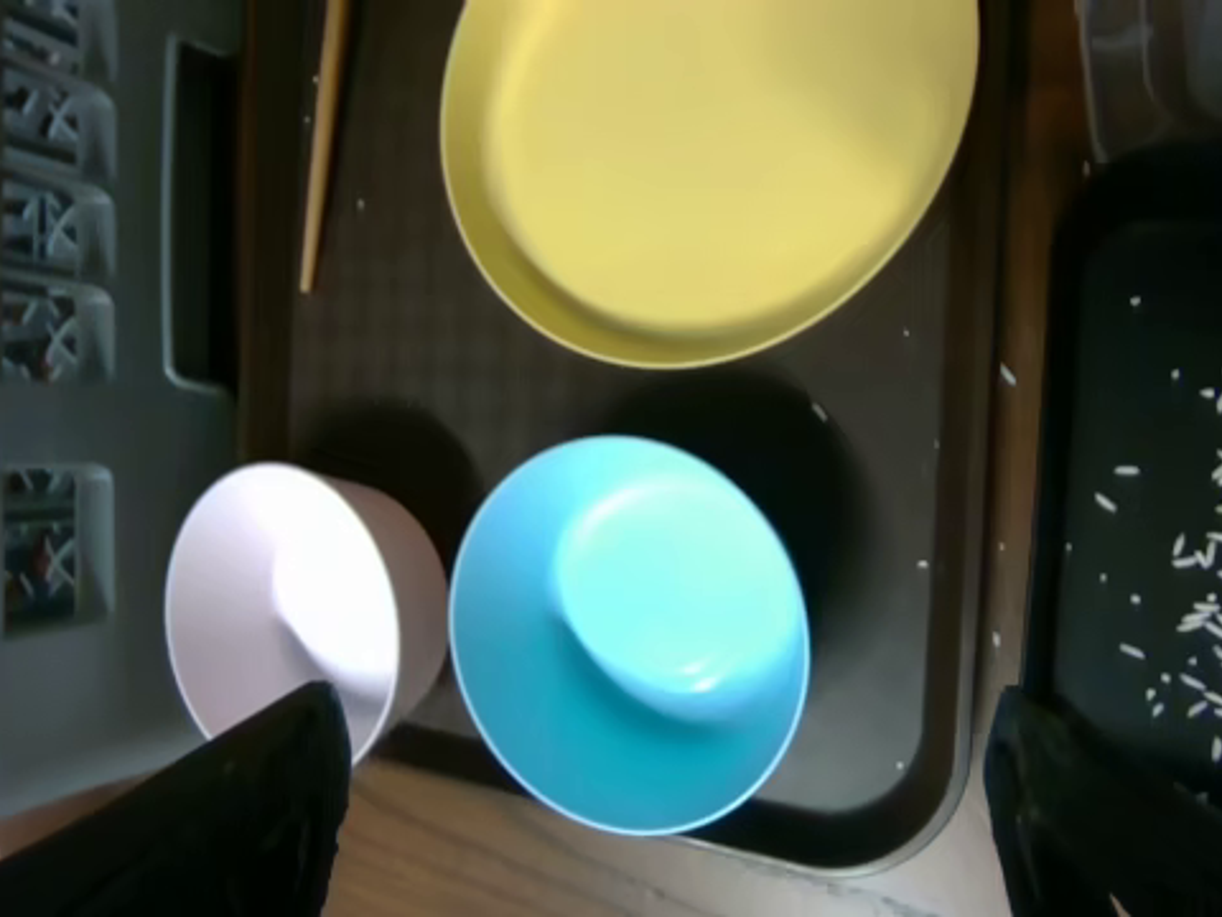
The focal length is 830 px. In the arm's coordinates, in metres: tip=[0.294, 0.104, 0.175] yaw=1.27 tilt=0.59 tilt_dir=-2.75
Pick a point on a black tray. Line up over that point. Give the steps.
Black tray: at (436, 393)
Where the gripper would land: (884, 571)
Error right in the image ≈ -0.175 m
Error up in the image ≈ 0.061 m
Image right, in the arm's axes = (cos(yaw), sin(yaw)) = (cos(1.27), sin(1.27)) = (0.296, 0.955)
Image up, in the arm's axes = (-sin(yaw), cos(yaw)) = (-0.955, 0.296)
Move = error right × image right + error up × image up = -0.175 × (0.296, 0.955) + 0.061 × (-0.955, 0.296) = (-0.110, -0.149) m
Target = tip + move = (0.294, 0.104) + (-0.110, -0.149) = (0.184, -0.045) m
Distance to move = √((-0.110)² + (-0.149)²) = 0.185 m
Lined up already (within 0.02 m)? 0.185 ≥ 0.02, so no
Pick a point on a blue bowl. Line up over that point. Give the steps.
Blue bowl: at (627, 607)
Where the gripper would land: (884, 571)
Error right in the image ≈ -0.090 m
Error up in the image ≈ -0.018 m
Image right, in the arm's axes = (cos(yaw), sin(yaw)) = (cos(1.27), sin(1.27)) = (0.296, 0.955)
Image up, in the arm's axes = (-sin(yaw), cos(yaw)) = (-0.955, 0.296)
Move = error right × image right + error up × image up = -0.090 × (0.296, 0.955) + (-0.018) × (-0.955, 0.296) = (-0.009, -0.091) m
Target = tip + move = (0.294, 0.104) + (-0.009, -0.091) = (0.285, 0.013) m
Distance to move = √((-0.009)² + (-0.091)²) = 0.091 m
Lined up already (within 0.02 m)? 0.091 ≥ 0.02, so no
